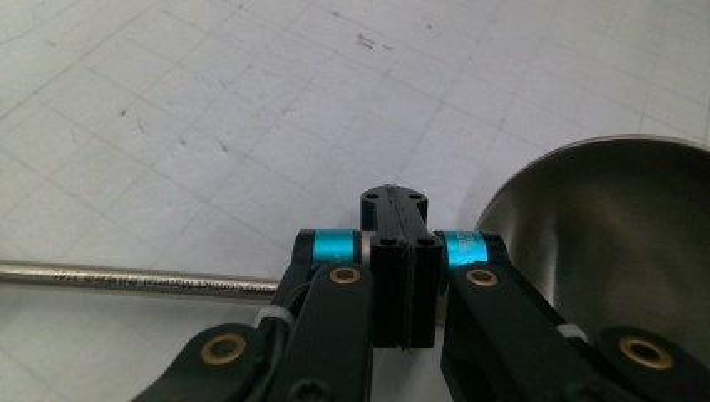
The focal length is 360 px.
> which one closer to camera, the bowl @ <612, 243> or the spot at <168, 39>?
bowl @ <612, 243>
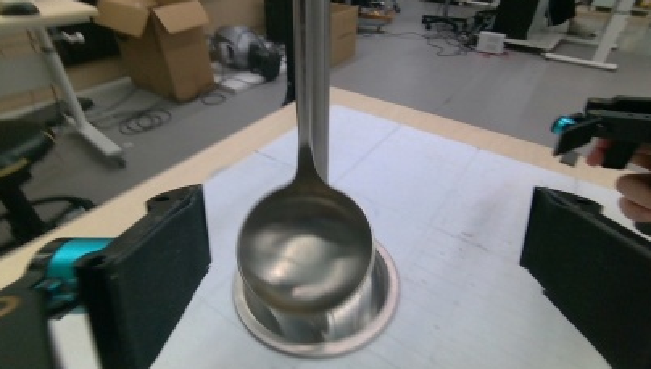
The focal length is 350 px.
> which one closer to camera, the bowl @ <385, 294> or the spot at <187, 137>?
bowl @ <385, 294>
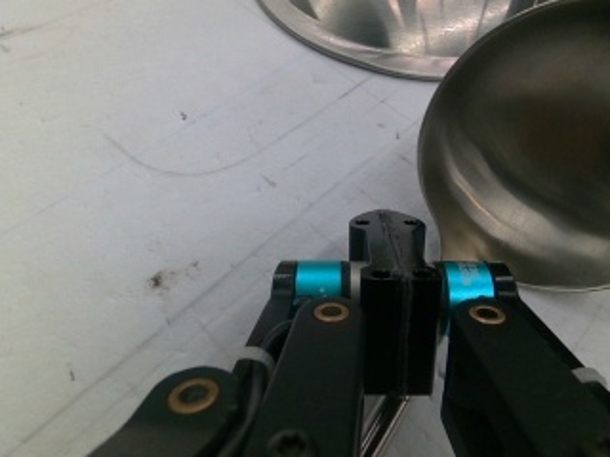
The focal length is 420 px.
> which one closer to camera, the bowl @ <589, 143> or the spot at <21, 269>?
bowl @ <589, 143>
